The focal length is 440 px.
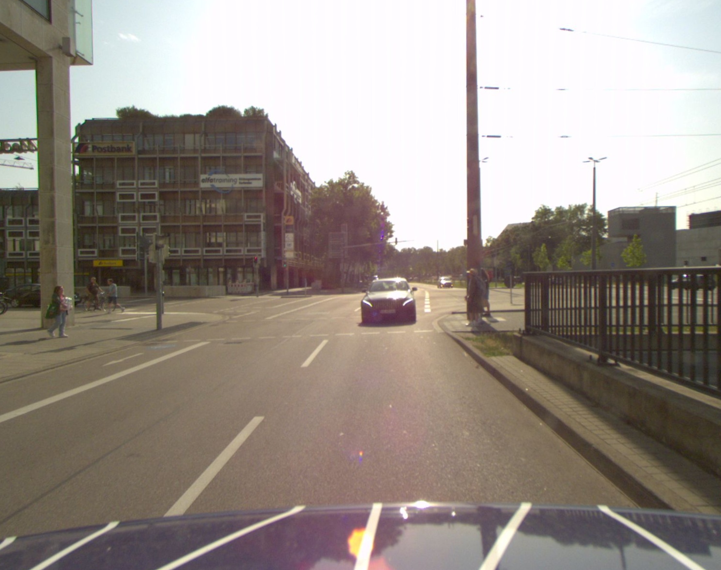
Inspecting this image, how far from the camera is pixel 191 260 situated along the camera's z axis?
177ft

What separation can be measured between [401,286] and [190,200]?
148ft

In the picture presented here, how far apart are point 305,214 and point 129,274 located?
27840 millimetres

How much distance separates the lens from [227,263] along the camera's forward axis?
53696 millimetres

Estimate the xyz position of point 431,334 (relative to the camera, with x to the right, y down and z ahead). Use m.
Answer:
(1.90, 1.31, 11.61)

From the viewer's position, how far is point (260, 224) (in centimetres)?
5360

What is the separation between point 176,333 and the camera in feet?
48.6

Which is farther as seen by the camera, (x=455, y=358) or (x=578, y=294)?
(x=455, y=358)

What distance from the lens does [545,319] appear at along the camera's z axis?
20.1 feet

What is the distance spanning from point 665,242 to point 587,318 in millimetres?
85845

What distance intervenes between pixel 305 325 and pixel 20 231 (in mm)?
59541

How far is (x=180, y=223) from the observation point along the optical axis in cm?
5291

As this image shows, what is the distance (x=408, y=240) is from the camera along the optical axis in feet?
161

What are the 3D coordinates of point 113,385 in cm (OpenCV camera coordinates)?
(-423, 173, 778)

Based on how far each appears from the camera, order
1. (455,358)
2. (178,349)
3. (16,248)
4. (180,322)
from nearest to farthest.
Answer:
(455,358), (178,349), (180,322), (16,248)

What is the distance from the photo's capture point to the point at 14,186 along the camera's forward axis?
60.5 metres

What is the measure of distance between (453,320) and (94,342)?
1079cm

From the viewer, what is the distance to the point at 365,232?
59.7 meters

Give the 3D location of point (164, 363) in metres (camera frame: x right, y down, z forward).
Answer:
(-4.18, 1.69, 9.66)

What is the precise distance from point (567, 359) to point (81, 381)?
822 cm

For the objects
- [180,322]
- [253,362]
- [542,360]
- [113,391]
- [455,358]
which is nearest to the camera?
[542,360]

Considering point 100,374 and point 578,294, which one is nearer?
point 578,294

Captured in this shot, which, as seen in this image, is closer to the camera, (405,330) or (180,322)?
(405,330)
